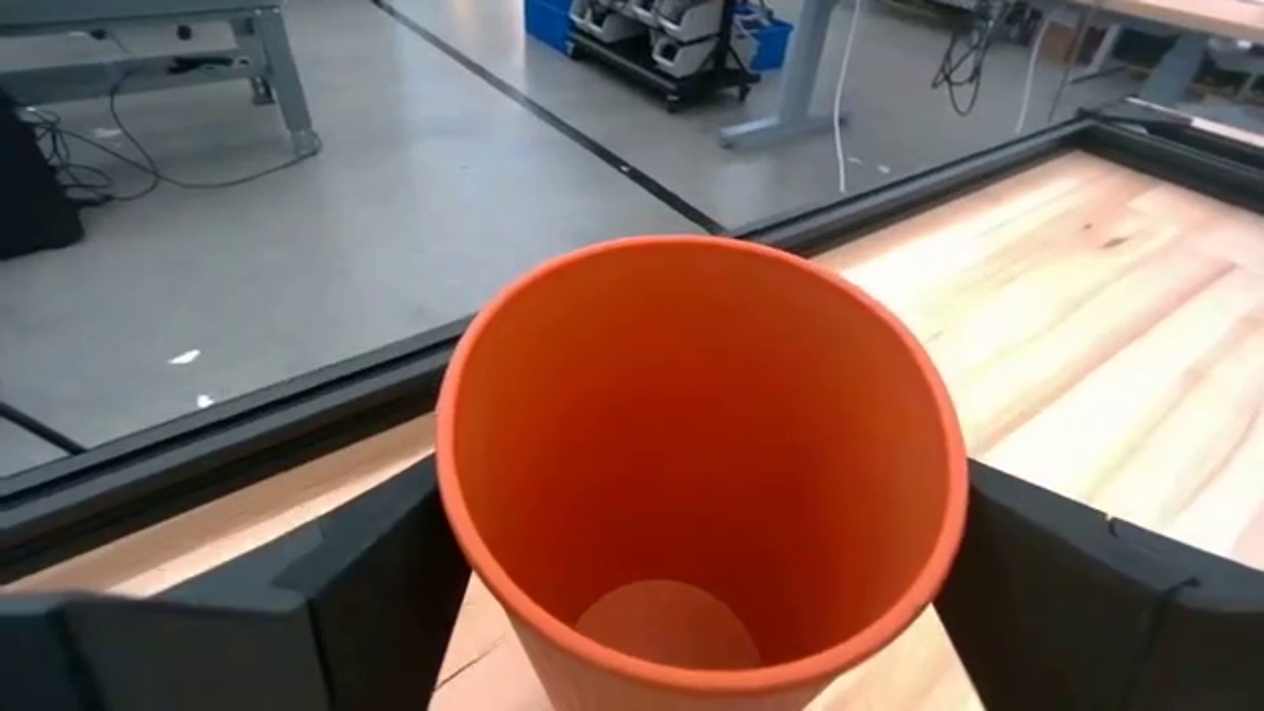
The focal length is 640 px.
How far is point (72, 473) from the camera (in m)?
0.186
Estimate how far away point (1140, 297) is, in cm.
33.3
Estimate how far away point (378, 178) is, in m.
2.103
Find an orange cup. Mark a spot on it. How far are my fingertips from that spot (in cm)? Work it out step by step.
Where the fingertips would meet: at (696, 473), depth ≈ 11.0 cm
Orange cup: at (704, 484), depth ≈ 15.5 cm
Ahead = object depth − fingertip depth = 15.5 − 11.0 = 4.5 cm
Right of the fingertips ≈ 0.6 cm
Down from the fingertips ≈ 1.1 cm
Distance = √(ahead² + right² + down²) = √(4.5² + 0.6² + 1.1²) = 4.7 cm
